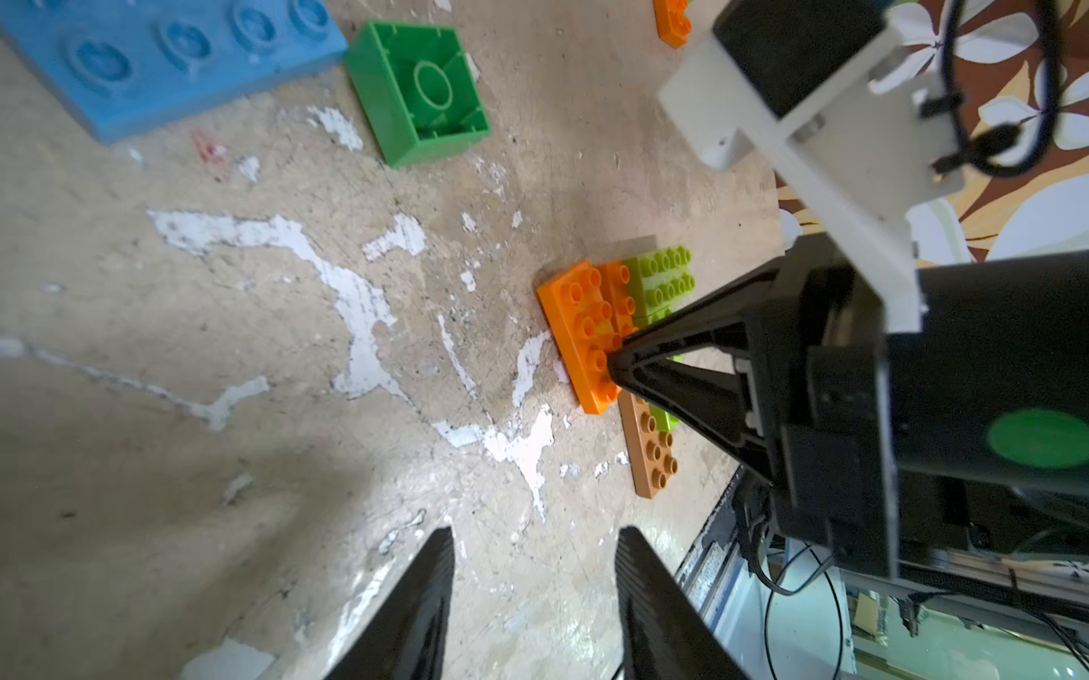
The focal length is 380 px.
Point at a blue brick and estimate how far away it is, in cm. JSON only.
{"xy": [159, 58], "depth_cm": 8.2}
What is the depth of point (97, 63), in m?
0.075
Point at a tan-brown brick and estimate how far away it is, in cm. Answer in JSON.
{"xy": [654, 464], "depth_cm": 22.1}
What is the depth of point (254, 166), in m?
0.101
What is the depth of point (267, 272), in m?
0.101
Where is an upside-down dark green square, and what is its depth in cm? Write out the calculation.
Position in the image: (422, 94)
Opposite edges: (362, 108), (470, 63)
Size in the image = √((470 - 362)² + (108 - 63)²) = 117 px
Real size ≈ 3.8 cm
Depth = focal length × real size / size in the image = 380 × 3.8 / 117 = 12.3 cm
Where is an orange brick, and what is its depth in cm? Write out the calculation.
Position in the image: (580, 330)
Opposite edges: (564, 272), (614, 401)
Size in the image = √((614 - 564)² + (401 - 272)²) = 138 px
Real size ≈ 6.4 cm
Depth = focal length × real size / size in the image = 380 × 6.4 / 138 = 17.6 cm
